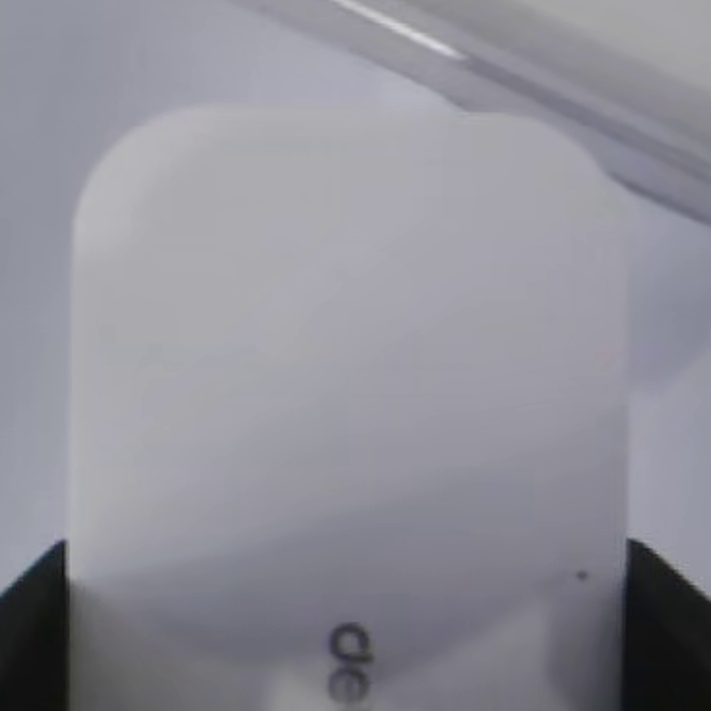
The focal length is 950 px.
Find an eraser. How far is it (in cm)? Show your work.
Location: (349, 458)
Edges: (70, 504), (624, 504)
Apparent size = 624 - 70 = 554 px
Actual size ≈ 6.1 cm
Distance from the camera = focal length × actual size / apparent size = 950 × 6.1 / 554 = 10.5 cm
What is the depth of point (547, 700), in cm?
10.8
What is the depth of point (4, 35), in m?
0.25
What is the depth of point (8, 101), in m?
0.25
